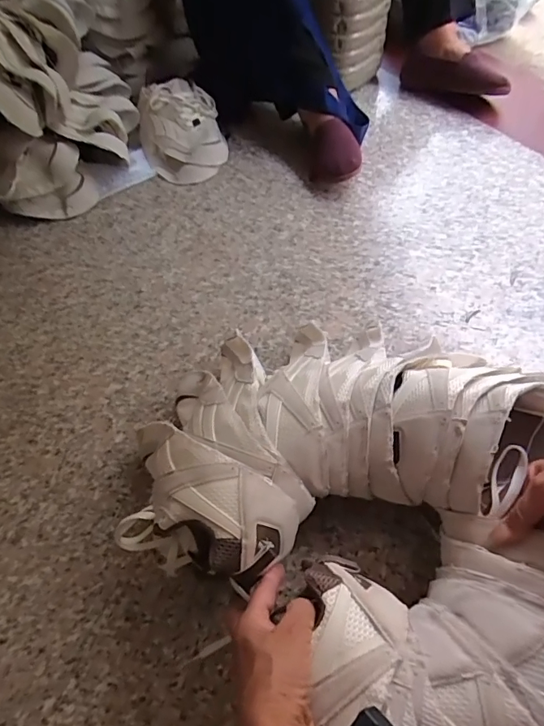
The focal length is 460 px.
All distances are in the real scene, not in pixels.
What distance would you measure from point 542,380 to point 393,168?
0.57 metres

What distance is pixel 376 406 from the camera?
451 mm

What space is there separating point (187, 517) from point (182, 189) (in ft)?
2.18

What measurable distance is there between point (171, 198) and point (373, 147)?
406 mm

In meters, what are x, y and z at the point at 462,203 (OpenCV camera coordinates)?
(0.333, -0.279, 0.807)

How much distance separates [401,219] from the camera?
0.79 meters

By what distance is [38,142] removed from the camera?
2.651ft

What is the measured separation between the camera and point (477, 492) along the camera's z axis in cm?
40.3

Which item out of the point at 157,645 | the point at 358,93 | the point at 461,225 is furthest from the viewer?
the point at 358,93

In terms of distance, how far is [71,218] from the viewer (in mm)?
851

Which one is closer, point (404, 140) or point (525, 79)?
point (404, 140)

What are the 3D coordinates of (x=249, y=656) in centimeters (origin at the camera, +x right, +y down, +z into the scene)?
(-1.6, 20.7, 32.6)

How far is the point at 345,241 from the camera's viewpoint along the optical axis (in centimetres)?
77.3

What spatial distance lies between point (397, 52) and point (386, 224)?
52.5 centimetres

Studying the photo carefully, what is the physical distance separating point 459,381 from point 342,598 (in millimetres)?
223

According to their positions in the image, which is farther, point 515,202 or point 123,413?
point 515,202

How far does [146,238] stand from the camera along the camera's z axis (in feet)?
2.65

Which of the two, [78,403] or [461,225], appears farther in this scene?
[461,225]

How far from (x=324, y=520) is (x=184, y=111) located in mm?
783

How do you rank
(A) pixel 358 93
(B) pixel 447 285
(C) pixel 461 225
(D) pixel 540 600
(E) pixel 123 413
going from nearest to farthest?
(D) pixel 540 600
(E) pixel 123 413
(B) pixel 447 285
(C) pixel 461 225
(A) pixel 358 93

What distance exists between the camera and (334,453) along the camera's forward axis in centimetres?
44.9

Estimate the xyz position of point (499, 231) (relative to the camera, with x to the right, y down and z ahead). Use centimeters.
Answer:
(37.7, -21.8, 76.3)

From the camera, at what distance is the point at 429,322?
66.6 centimetres
